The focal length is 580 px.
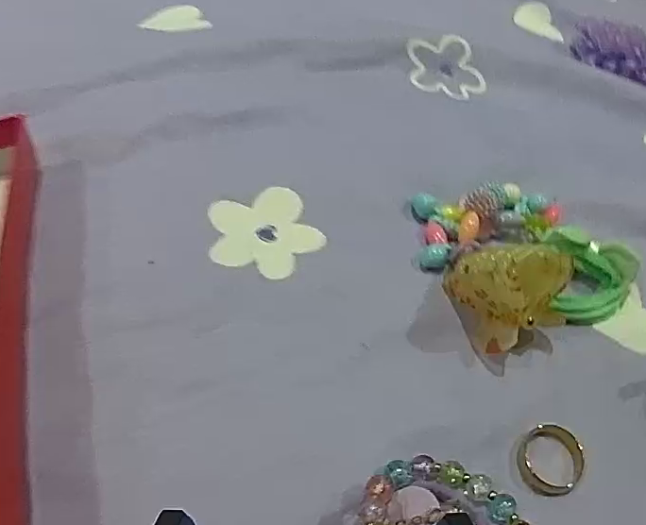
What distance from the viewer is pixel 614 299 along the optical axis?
21.0 centimetres

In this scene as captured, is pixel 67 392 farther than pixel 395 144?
No

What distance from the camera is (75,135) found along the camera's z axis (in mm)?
239

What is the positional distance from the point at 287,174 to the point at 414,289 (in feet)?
0.230

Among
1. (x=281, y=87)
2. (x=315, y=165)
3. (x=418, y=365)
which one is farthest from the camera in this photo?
(x=281, y=87)

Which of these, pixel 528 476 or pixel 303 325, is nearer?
pixel 528 476

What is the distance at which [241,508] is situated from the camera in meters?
0.149

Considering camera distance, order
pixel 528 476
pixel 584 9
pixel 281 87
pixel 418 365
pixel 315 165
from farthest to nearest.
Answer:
pixel 584 9 > pixel 281 87 > pixel 315 165 > pixel 418 365 > pixel 528 476

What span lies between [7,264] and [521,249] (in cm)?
17.0

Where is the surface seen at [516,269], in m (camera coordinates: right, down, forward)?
(0.063, 0.001, 0.186)

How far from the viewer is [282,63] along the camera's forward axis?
0.902 ft

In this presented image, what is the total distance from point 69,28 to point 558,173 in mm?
257

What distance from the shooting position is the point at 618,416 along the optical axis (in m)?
0.183

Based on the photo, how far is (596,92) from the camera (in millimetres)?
304

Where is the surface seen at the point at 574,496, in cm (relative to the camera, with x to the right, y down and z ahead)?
(8.1, 7.1, 16.2)

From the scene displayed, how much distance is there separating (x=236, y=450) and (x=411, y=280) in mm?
88

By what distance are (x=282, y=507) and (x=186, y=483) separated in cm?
2.8

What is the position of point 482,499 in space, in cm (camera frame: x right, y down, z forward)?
(4.8, 6.8, 15.7)

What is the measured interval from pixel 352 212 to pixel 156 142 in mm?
89

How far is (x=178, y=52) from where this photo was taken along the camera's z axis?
0.272 meters

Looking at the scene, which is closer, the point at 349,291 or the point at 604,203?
the point at 349,291

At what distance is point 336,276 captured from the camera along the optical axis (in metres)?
0.205

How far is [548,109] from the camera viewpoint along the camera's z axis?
0.951 feet
